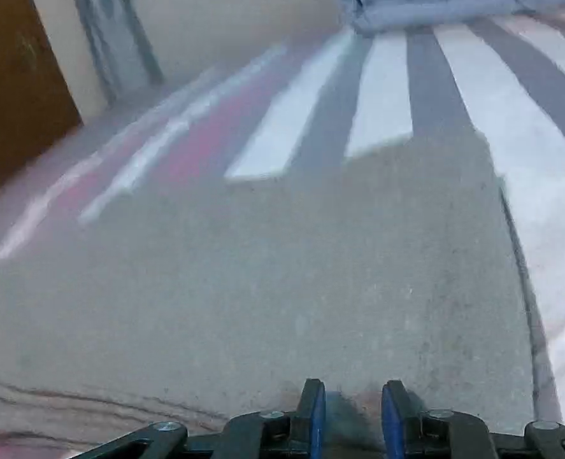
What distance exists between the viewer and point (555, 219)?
15.0cm

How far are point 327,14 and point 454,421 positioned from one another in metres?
1.75

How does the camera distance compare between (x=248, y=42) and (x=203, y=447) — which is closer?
(x=203, y=447)

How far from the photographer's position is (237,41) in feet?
5.68

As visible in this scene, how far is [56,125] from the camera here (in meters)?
1.99

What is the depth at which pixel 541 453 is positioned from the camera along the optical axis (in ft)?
0.22

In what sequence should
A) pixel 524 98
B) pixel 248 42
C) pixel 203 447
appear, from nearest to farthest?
pixel 203 447 < pixel 524 98 < pixel 248 42

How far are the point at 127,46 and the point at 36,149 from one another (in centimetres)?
75.1

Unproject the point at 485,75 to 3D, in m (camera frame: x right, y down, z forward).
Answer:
(0.154, -0.125, 0.337)

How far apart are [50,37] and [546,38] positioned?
200.1 centimetres

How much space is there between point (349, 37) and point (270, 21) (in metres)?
0.98

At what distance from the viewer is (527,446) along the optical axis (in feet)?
0.24

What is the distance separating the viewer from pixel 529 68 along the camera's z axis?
0.33 m

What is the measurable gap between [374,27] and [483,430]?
0.82 meters

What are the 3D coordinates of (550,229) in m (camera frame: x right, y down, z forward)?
(0.092, -0.002, 0.147)

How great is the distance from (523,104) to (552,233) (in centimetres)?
14.7

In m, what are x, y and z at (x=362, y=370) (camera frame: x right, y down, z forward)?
(0.023, 0.041, 0.133)

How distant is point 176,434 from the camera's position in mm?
85

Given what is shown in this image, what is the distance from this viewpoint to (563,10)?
1.983ft

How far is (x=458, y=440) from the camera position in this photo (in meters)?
0.08

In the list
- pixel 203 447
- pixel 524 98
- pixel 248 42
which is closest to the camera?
pixel 203 447

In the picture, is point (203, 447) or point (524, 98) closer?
point (203, 447)
